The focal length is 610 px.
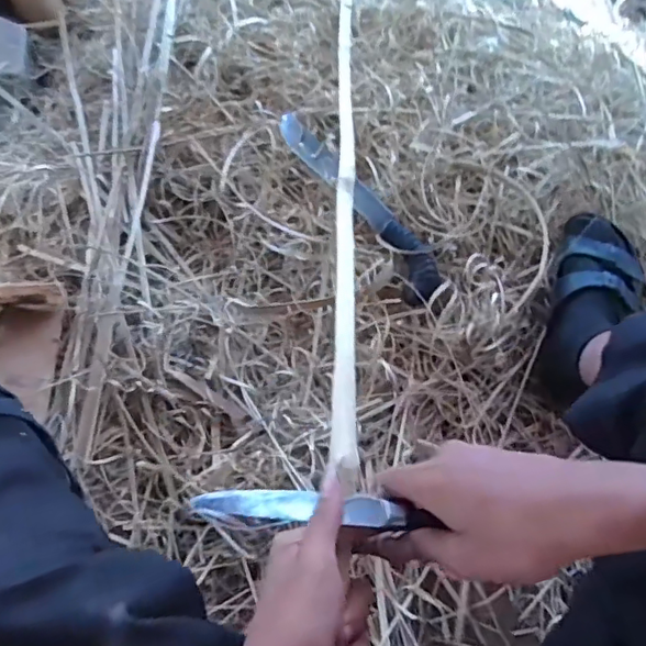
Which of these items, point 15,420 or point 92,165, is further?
point 92,165

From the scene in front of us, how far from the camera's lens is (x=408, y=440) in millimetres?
747

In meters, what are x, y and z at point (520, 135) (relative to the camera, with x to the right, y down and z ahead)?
(0.293, -0.279, 0.902)

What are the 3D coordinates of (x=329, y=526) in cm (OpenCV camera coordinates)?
(0.4, 11.9, 36.5)

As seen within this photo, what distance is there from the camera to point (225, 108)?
3.265ft

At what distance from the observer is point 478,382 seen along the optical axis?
79.9 centimetres

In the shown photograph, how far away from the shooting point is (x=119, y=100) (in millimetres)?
1005

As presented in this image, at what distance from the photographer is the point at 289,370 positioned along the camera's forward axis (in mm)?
801

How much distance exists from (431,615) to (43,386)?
54.8 cm

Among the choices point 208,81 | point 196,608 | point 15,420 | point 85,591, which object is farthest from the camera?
point 208,81

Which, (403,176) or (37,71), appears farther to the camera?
(37,71)

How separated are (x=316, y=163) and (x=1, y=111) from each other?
1.768 ft

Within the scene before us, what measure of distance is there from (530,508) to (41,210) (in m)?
0.838

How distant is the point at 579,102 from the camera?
3.094 ft

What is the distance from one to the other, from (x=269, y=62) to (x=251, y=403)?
593mm

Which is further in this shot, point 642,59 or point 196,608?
point 642,59

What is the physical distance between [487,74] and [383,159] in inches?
9.00

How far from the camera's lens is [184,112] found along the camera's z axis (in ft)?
3.226

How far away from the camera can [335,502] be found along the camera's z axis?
1.262 ft

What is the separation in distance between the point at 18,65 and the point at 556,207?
954 mm

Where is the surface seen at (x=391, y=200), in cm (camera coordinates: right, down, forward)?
(9.9, -17.7, 87.8)

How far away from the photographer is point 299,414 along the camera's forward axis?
764 millimetres

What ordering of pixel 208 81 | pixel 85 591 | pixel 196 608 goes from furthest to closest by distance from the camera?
pixel 208 81 > pixel 196 608 > pixel 85 591
